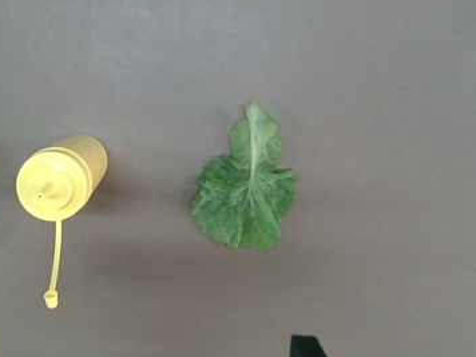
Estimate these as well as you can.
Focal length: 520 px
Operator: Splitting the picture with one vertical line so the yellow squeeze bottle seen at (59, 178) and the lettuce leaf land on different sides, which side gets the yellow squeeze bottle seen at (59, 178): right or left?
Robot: left
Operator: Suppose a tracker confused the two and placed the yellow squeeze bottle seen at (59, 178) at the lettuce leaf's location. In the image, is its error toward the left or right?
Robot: right
